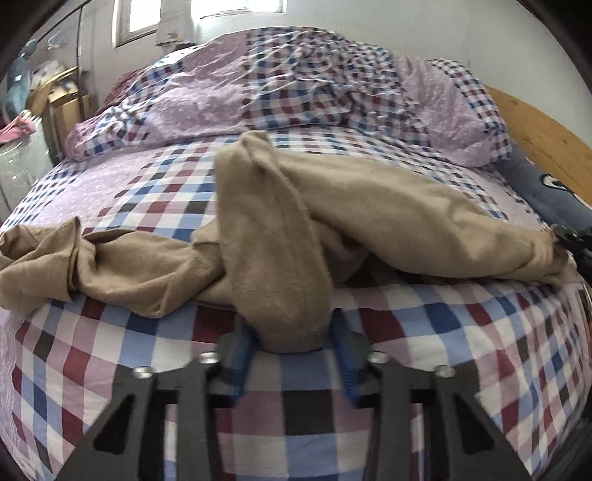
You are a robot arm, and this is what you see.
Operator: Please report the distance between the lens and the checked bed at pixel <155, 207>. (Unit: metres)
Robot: 0.229 metres.
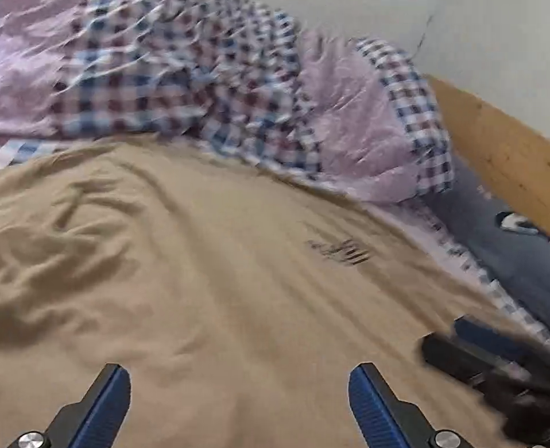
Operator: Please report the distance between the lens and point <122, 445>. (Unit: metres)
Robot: 0.133 metres.
